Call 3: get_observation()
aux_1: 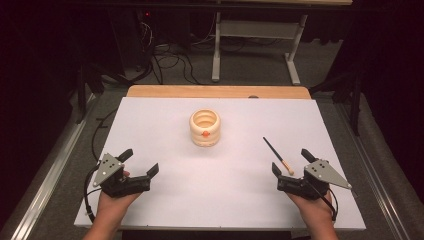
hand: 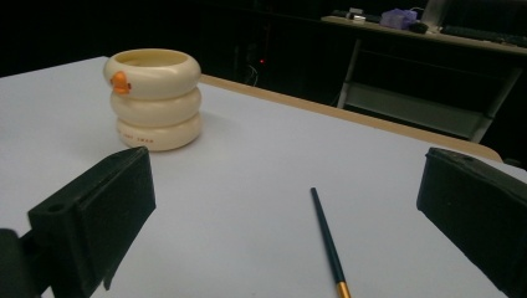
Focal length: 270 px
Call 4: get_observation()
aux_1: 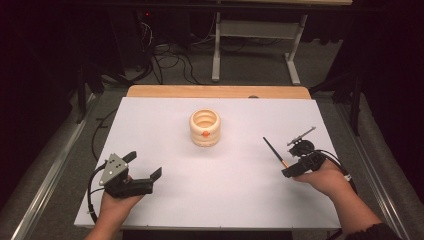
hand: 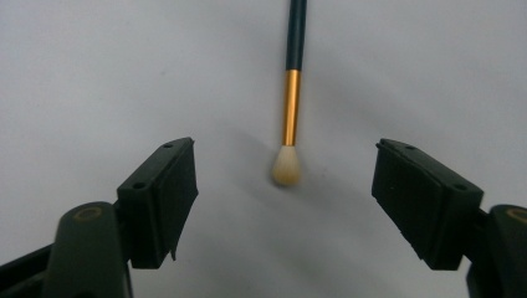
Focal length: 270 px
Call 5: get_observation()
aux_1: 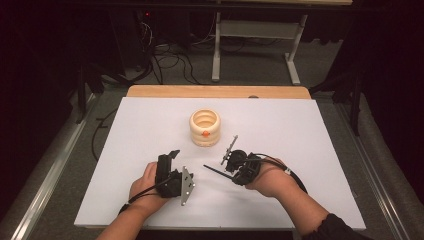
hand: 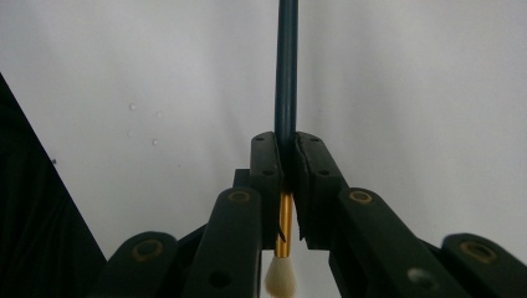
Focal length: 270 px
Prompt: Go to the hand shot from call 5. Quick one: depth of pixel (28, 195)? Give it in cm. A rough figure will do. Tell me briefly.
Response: Somewhere near 23cm.

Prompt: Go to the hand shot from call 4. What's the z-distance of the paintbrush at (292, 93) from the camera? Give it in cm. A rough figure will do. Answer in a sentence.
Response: It's 13cm away.

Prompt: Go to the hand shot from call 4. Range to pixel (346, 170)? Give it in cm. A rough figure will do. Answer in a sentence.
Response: It's roughly 14cm from the lens.

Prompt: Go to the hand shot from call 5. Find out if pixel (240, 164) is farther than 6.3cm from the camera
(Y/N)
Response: Y.

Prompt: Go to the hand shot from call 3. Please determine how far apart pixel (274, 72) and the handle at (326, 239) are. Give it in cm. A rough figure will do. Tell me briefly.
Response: roughly 177cm

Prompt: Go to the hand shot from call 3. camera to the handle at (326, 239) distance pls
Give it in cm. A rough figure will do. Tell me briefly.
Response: Roughly 23cm from the viewpoint.

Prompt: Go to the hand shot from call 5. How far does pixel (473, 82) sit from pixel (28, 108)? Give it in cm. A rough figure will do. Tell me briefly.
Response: Around 25cm.

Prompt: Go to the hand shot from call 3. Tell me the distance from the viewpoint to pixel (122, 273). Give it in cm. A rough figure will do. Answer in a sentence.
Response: I'd estimate 19cm.

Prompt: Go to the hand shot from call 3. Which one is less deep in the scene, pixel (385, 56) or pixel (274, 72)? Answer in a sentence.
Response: Pixel (385, 56) is nearer the lens.

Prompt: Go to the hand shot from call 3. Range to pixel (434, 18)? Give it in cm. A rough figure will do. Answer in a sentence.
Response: I'd estimate 109cm.

